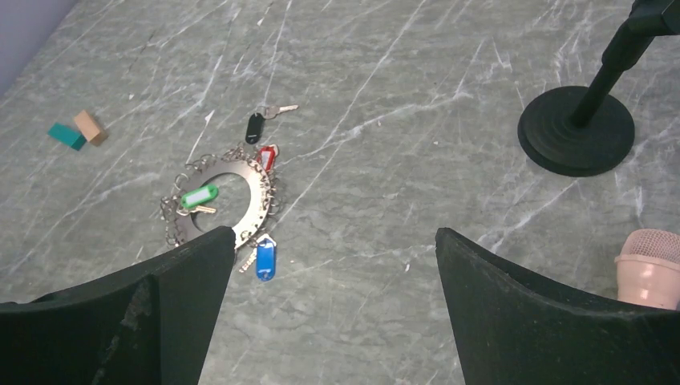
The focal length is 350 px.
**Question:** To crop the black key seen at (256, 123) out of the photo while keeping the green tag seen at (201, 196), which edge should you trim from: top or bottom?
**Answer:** Top

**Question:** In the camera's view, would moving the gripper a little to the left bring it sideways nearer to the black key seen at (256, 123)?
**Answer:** Yes

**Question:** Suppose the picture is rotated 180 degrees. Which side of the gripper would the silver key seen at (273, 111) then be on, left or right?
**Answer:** Right

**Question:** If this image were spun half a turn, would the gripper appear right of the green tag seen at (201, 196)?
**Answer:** No

